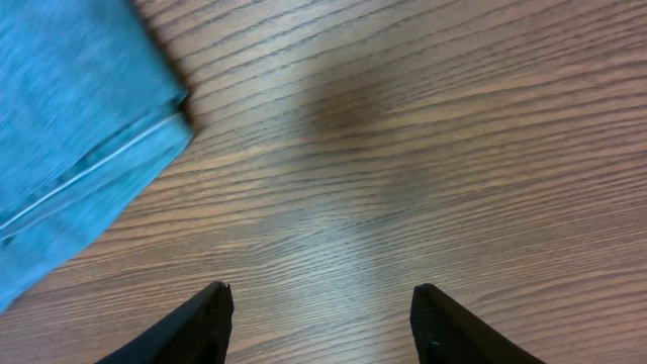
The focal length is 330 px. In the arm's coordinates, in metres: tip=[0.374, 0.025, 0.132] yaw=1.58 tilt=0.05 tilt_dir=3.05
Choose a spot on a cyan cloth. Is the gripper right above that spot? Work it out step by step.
Cyan cloth: pixel (95, 131)
Going straight down, the gripper lands at: (320, 155)
Error right in the image ~ -0.153 m
Error up in the image ~ 0.016 m
Image right, in the arm's axes = (cos(yaw), sin(yaw)) = (cos(1.58), sin(1.58)) = (-0.009, 1.000)
Image up, in the arm's axes = (-sin(yaw), cos(yaw)) = (-1.000, -0.009)
Move = error right * image right + error up * image up = -0.153 * (-0.009, 1.000) + 0.016 * (-1.000, -0.009) = (-0.015, -0.153) m
New position = tip + move = (0.374, 0.025) + (-0.015, -0.153) = (0.359, -0.128) m
Length of the move = sqrt((-0.015)**2 + (-0.153)**2) = 0.154 m
Lined up (within 0.02 m)? 0.154 >= 0.02, so no
